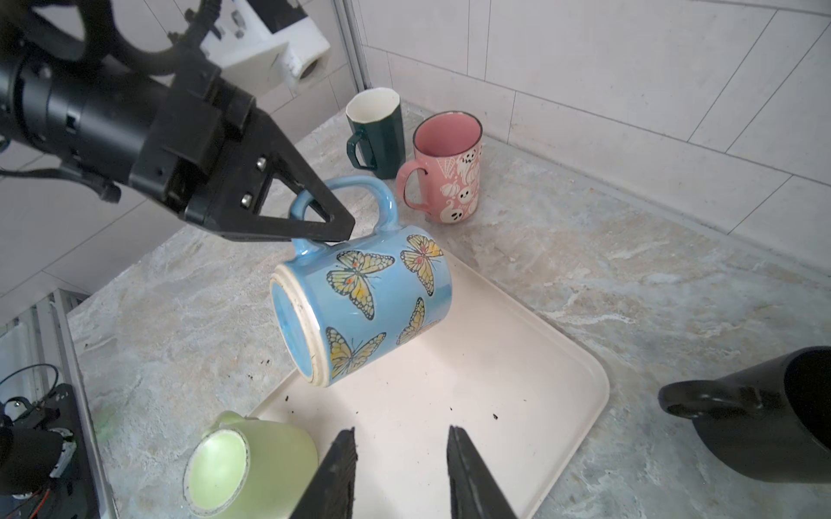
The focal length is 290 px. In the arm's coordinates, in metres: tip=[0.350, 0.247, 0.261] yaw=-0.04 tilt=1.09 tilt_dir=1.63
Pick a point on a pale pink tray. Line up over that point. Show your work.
Pale pink tray: at (494, 375)
Where the gripper would land: (438, 480)
Offset right in the image ≈ 0.070 m
Offset up in the image ≈ 0.092 m
Image right, in the arm's axes = (cos(yaw), sin(yaw)) = (cos(-0.04), sin(-0.04)) = (0.999, -0.040)
Image up, in the arm's axes = (-sin(yaw), cos(yaw)) = (0.040, 0.999)
Move = offset right · image right + offset up · image up = 0.070 · (0.999, -0.040) + 0.092 · (0.040, 0.999) = (0.074, 0.089) m
Goal = tip + move = (0.350, 0.247) + (0.074, 0.089) = (0.424, 0.336) m
Distance to move = √(0.074² + 0.089²) = 0.116 m
Lined up to begin with (within 0.02 m)? 0.116 ≥ 0.02, so no
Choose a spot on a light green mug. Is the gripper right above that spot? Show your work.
Light green mug: at (252, 463)
Where the gripper would land: (438, 480)
Offset right in the image ≈ -0.141 m
Offset up in the image ≈ 0.009 m
Image right, in the arm's axes = (cos(yaw), sin(yaw)) = (cos(-0.04), sin(-0.04)) = (0.999, -0.040)
Image up, in the arm's axes = (-sin(yaw), cos(yaw)) = (0.040, 0.999)
Move = offset right · image right + offset up · image up = -0.141 · (0.999, -0.040) + 0.009 · (0.040, 0.999) = (-0.140, 0.015) m
Goal = tip + move = (0.350, 0.247) + (-0.140, 0.015) = (0.210, 0.262) m
Distance to move = √((-0.140)² + 0.015²) = 0.141 m
Lined up (within 0.02 m)? 0.141 ≥ 0.02, so no
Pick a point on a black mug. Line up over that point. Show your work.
Black mug: at (740, 417)
Where the gripper would land: (438, 480)
Offset right in the image ≈ 0.240 m
Offset up in the image ≈ 0.035 m
Image right, in the arm's axes = (cos(yaw), sin(yaw)) = (cos(-0.04), sin(-0.04)) = (0.999, -0.040)
Image up, in the arm's axes = (-sin(yaw), cos(yaw)) = (0.040, 0.999)
Move = offset right · image right + offset up · image up = 0.240 · (0.999, -0.040) + 0.035 · (0.040, 0.999) = (0.241, 0.025) m
Goal = tip + move = (0.350, 0.247) + (0.241, 0.025) = (0.591, 0.272) m
Distance to move = √(0.241² + 0.025²) = 0.242 m
Lined up to begin with (within 0.02 m)? 0.242 ≥ 0.02, so no
